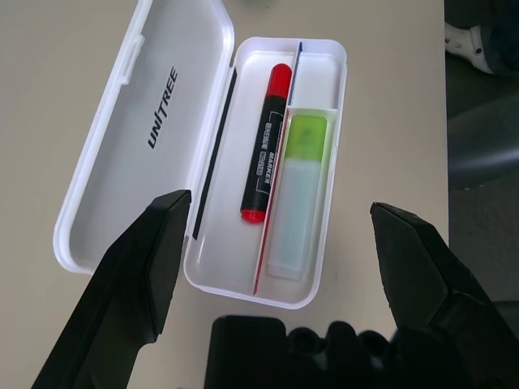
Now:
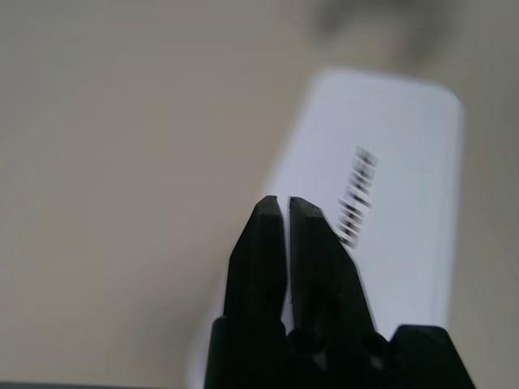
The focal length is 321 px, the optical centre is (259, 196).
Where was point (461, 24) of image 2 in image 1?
out of view
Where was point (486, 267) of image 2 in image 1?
[366, 170]
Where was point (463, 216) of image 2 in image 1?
[350, 136]
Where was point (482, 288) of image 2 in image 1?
[363, 184]
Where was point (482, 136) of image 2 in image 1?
[363, 66]
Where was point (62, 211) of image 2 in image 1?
[58, 203]
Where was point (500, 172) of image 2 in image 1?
[376, 94]
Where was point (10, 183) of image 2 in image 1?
[5, 191]
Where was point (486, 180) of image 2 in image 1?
[366, 103]
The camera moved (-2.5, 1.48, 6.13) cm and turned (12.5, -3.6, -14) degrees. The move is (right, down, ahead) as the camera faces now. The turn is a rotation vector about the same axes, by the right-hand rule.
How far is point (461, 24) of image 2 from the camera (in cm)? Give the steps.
Match in image 1: out of view, so can't triangulate
Depth ≈ 25.9 cm
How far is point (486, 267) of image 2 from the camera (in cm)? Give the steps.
Match in image 1: (366, 170)
Lens distortion: small
With the camera's turn undone = (366, 170) rotated by (-12.5, 3.6, 14) degrees = (385, 270)
Shift in x = 385 - 486 = -101 px
Pixels from centre = 385 - 259 = 126 px
Depth = (focal length * move right - pixels from centre * move ahead) / shift = (321 * (-2.5) - 126 * 6.13) / (-101) = (-802.5 - 772.38) / (-101) = -1574.88 / (-101) = 15.6 cm
